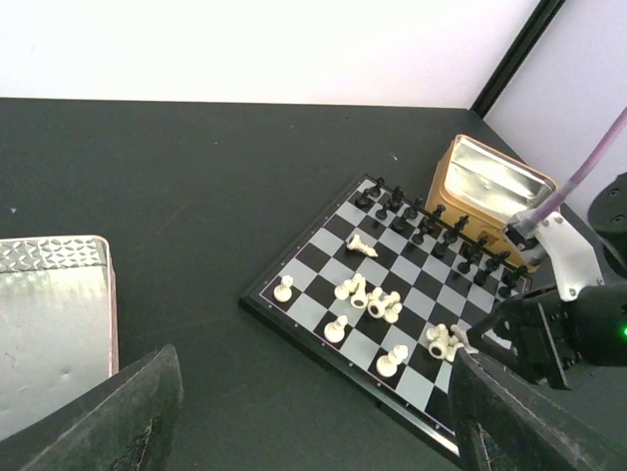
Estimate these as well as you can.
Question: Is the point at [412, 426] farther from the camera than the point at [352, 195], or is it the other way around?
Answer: point at [352, 195]

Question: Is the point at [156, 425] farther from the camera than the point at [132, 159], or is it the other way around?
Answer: point at [132, 159]

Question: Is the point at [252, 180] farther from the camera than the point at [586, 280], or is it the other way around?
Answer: point at [252, 180]

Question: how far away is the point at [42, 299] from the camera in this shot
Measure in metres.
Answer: 0.339

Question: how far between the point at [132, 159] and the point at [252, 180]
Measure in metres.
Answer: 0.150

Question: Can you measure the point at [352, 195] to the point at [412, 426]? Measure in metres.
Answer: 0.290

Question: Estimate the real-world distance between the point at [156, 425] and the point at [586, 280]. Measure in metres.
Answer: 0.311

